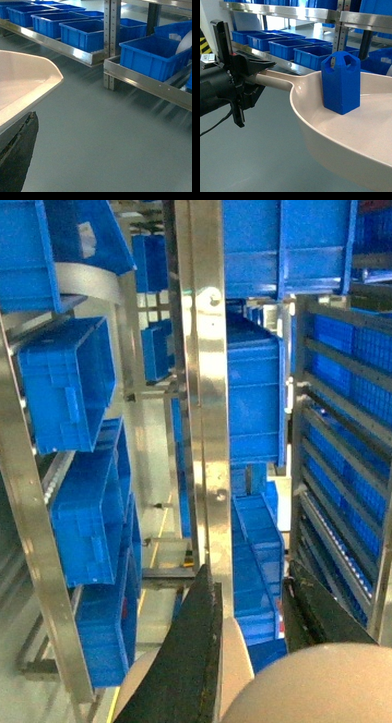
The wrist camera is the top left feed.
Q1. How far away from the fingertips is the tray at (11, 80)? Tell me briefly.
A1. 9.7 inches in a straight line.

